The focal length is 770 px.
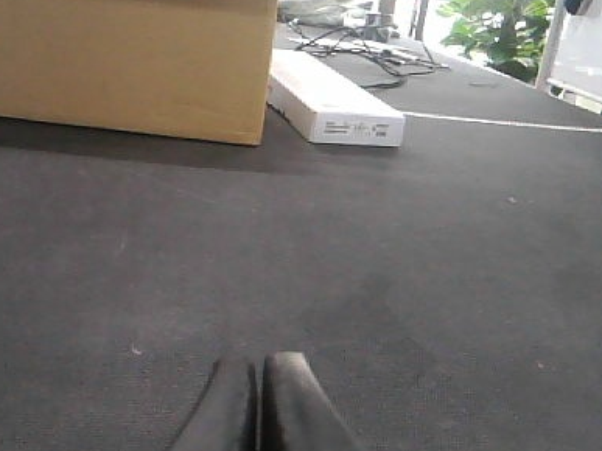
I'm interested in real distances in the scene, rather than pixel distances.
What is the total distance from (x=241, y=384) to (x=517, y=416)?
0.41m

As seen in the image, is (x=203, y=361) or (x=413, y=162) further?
(x=413, y=162)

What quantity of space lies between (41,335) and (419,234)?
40.6 centimetres

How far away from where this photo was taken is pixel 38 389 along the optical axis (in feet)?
1.41

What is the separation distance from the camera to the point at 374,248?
28.33 inches

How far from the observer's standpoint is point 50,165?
0.82 meters

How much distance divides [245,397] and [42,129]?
0.91 m

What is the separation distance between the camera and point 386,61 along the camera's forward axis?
1998mm

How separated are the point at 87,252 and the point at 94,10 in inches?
16.38

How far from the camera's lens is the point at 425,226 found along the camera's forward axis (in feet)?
2.61

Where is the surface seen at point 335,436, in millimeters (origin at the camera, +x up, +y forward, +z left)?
(-25, 92, -4)

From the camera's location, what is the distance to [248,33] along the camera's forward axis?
3.107 ft

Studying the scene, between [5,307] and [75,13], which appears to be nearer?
[5,307]

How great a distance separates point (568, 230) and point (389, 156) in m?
0.29

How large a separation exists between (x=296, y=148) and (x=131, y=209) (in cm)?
35.1

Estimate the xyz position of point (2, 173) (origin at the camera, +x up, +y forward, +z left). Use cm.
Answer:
(5.3, 77.0, 30.3)

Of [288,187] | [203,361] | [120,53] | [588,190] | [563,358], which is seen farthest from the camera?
[588,190]

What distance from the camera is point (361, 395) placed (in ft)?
1.56

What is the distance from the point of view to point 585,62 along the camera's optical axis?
1.75 m

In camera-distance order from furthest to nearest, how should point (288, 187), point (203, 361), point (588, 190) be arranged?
point (588, 190), point (288, 187), point (203, 361)

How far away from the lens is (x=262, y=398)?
3.91 inches

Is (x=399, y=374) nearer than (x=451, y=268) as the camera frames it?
Yes

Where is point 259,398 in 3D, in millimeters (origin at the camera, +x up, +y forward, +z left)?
(-22, 99, 5)
